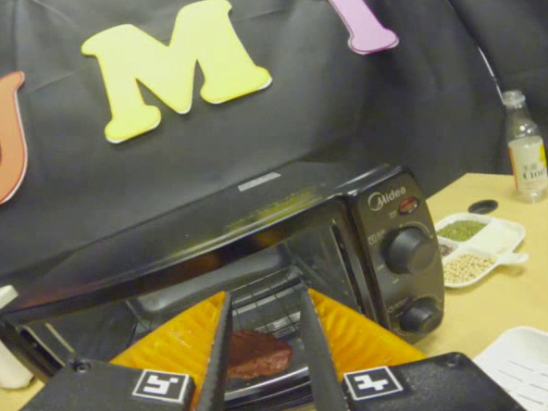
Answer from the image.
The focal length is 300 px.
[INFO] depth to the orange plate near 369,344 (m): 0.092
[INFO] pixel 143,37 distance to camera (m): 0.486
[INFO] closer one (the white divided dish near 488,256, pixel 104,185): white divided dish near 488,256
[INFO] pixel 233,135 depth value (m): 0.548
